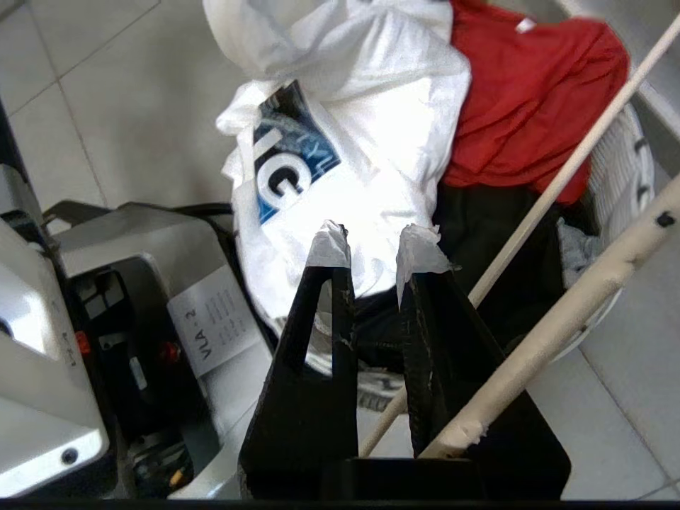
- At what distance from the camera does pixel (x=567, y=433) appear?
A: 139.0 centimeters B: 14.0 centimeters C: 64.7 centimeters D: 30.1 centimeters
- C
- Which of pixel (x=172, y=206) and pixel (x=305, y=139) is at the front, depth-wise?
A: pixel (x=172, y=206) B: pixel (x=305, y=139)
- B
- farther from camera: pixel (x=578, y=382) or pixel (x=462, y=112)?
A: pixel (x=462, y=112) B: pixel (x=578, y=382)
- B
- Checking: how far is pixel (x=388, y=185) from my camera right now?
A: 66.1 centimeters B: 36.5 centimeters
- B
